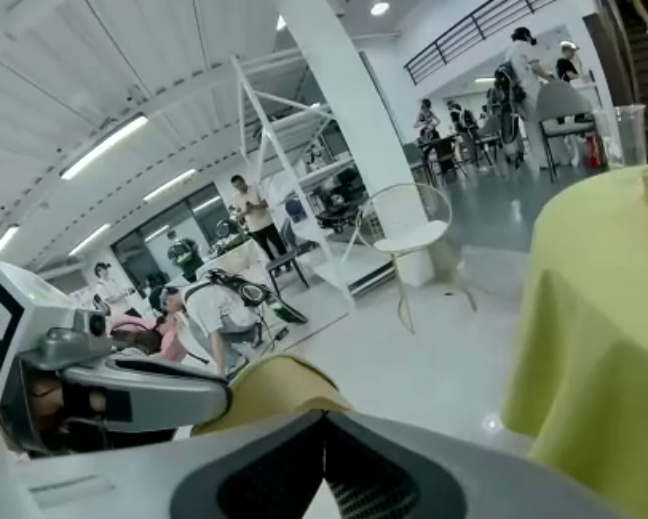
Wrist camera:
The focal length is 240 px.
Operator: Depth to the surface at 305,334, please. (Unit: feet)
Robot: 5.8
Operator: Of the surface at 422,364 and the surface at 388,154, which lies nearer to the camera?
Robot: surface at 422,364
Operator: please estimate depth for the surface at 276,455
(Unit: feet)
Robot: 0.2
